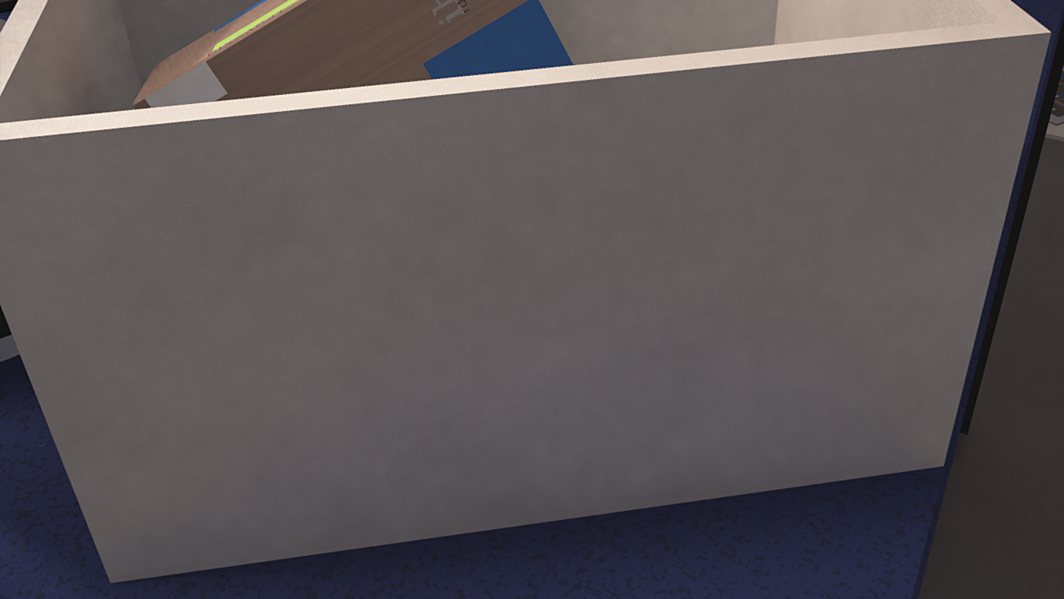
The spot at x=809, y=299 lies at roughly 14 inches from the camera.
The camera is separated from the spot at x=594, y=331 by 14 inches.
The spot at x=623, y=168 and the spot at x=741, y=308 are 3 inches apart.
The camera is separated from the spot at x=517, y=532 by 16 inches.
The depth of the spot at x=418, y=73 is 15 inches.
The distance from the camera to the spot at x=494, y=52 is 15 inches.
